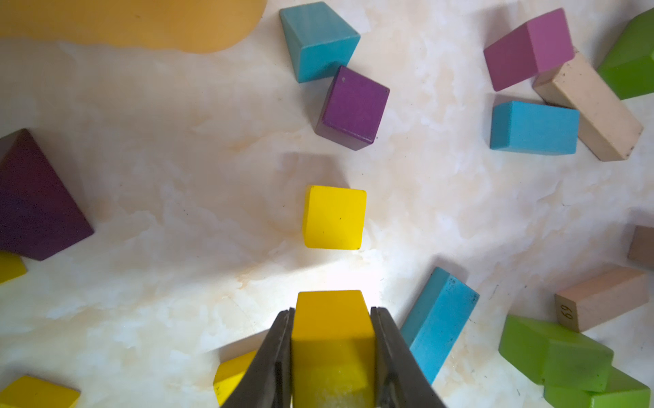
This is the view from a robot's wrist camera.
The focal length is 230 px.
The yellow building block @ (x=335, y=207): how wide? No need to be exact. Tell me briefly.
The real-world width of the yellow building block @ (x=335, y=207) is close to 3 cm.
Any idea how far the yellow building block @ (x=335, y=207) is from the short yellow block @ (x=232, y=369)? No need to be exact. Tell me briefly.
From the yellow building block @ (x=335, y=207) to the short yellow block @ (x=232, y=369) it is 11 cm.
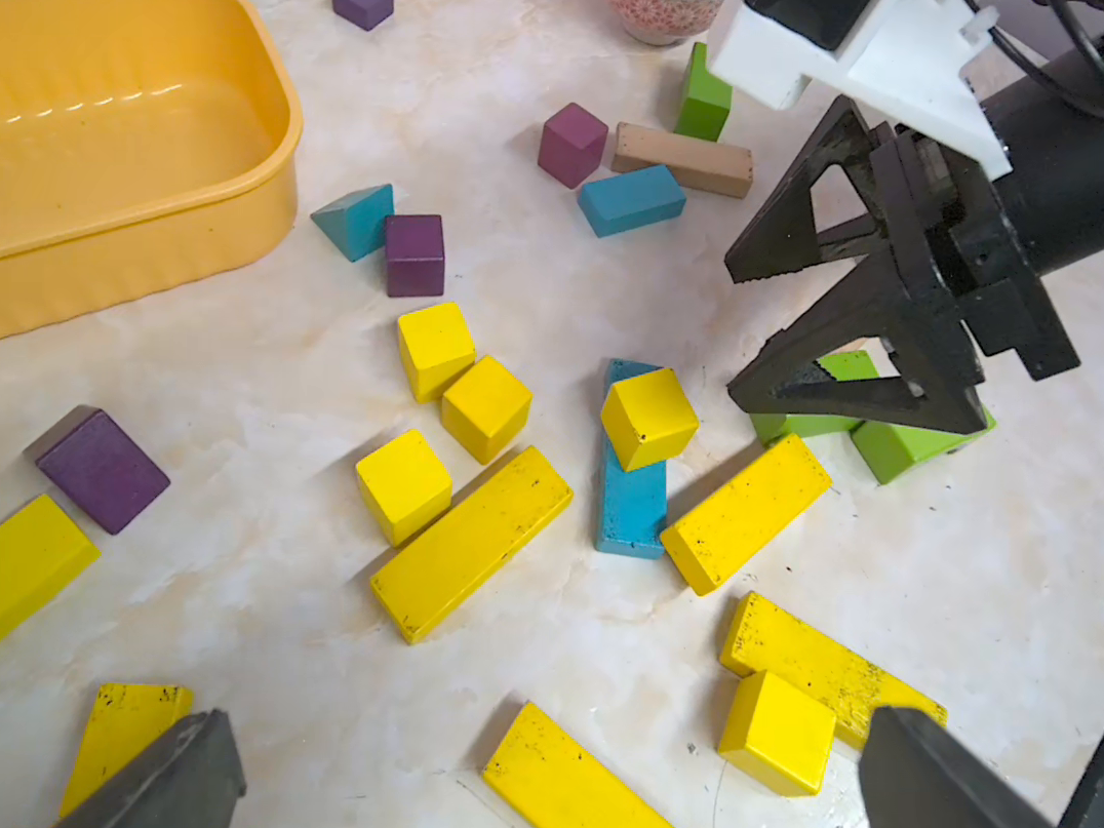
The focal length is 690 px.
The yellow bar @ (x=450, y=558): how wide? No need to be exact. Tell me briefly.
The real-world width of the yellow bar @ (x=450, y=558) is close to 3 cm.
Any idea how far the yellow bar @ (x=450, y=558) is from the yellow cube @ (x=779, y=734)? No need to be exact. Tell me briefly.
From the yellow bar @ (x=450, y=558) to the yellow cube @ (x=779, y=734) it is 14 cm.
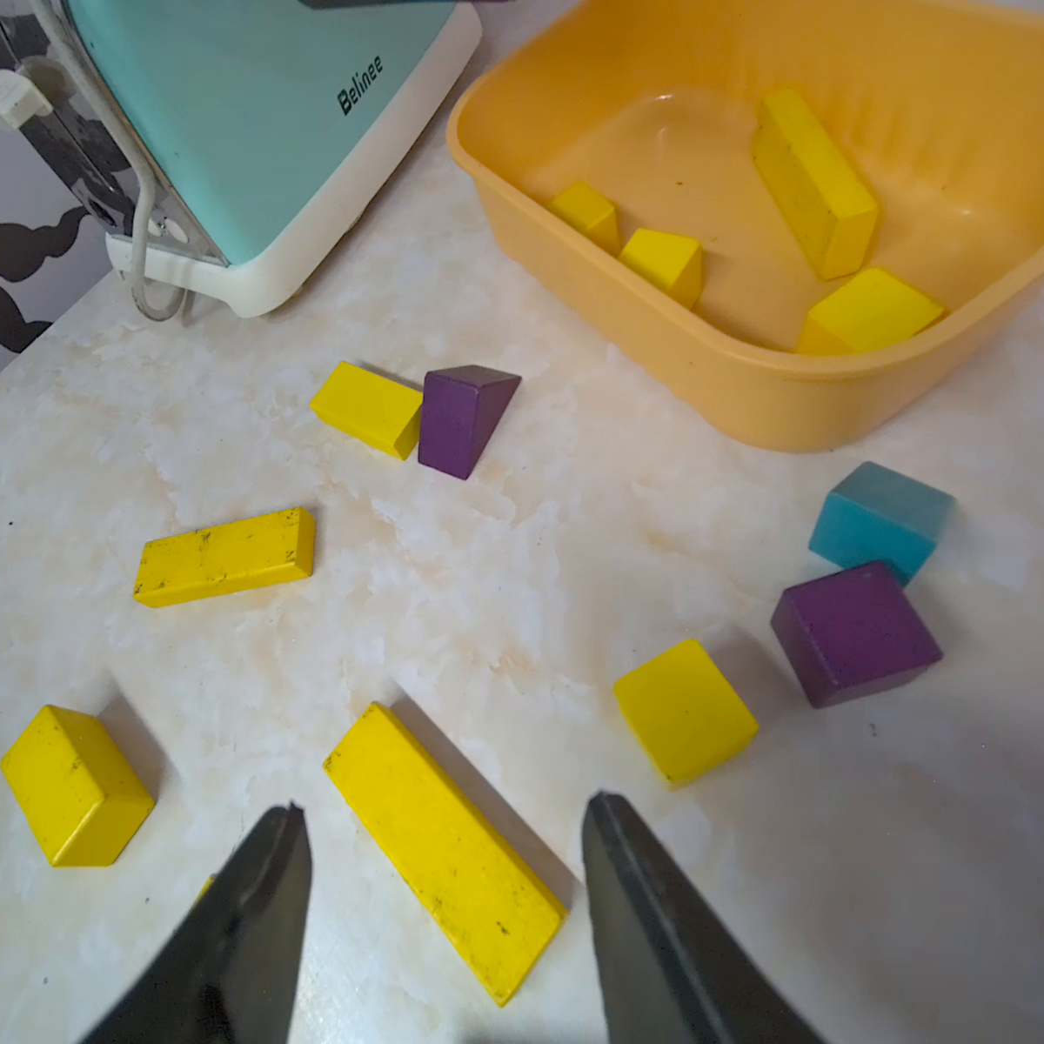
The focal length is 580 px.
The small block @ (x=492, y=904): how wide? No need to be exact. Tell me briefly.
The real-world width of the small block @ (x=492, y=904) is close to 3 cm.
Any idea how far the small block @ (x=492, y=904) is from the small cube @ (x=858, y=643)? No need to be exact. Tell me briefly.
From the small block @ (x=492, y=904) to the small cube @ (x=858, y=643) it is 13 cm.
